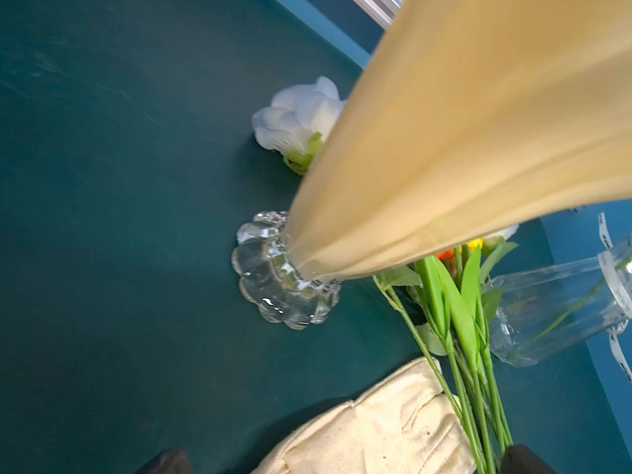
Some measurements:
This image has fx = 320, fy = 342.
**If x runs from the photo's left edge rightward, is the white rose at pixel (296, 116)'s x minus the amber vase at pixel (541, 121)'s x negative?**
yes

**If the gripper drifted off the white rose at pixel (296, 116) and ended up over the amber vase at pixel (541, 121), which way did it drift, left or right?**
right

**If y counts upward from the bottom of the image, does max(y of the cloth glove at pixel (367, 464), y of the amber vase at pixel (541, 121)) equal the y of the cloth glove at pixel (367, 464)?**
no

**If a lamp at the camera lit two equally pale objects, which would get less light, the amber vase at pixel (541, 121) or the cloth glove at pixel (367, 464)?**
the cloth glove

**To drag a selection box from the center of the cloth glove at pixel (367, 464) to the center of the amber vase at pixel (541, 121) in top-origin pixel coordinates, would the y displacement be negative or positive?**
negative

